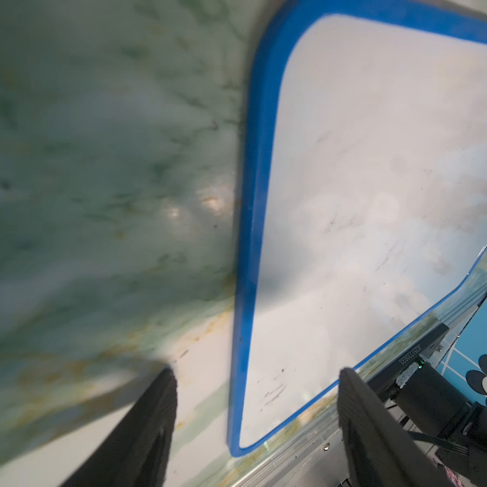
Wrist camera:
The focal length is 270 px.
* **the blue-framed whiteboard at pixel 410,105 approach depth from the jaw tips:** 3.7 cm
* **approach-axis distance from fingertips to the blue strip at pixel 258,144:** 0.6 cm
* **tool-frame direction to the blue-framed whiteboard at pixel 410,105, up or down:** up
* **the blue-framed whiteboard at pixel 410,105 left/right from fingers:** 5.3 cm to the right
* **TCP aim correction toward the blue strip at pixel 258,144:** 0.2 cm to the right and 7.5 cm up
